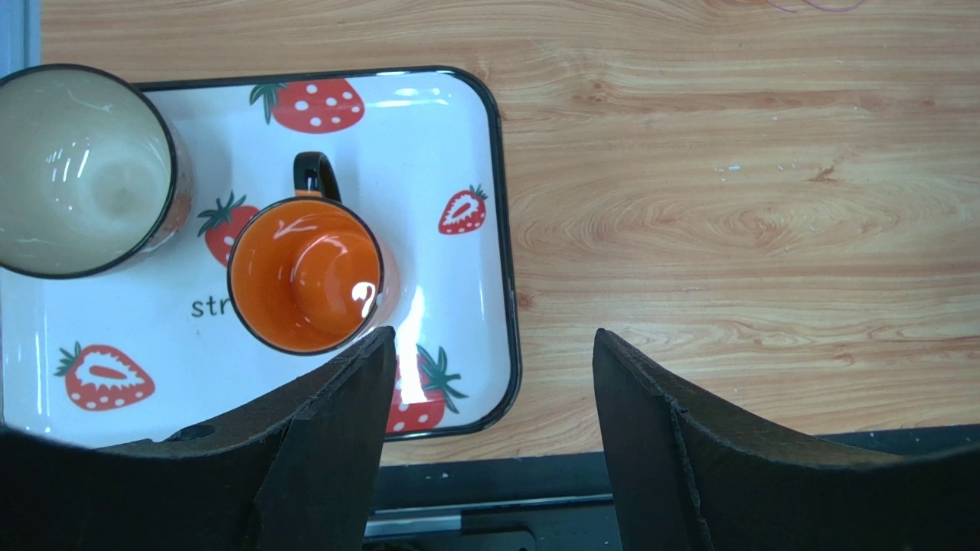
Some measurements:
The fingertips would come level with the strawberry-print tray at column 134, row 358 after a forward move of 3.9 inches.
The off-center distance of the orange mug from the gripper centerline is 5.3 inches to the left.
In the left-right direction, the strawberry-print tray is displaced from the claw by 10.2 inches to the left.
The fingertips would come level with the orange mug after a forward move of 6.1 inches.
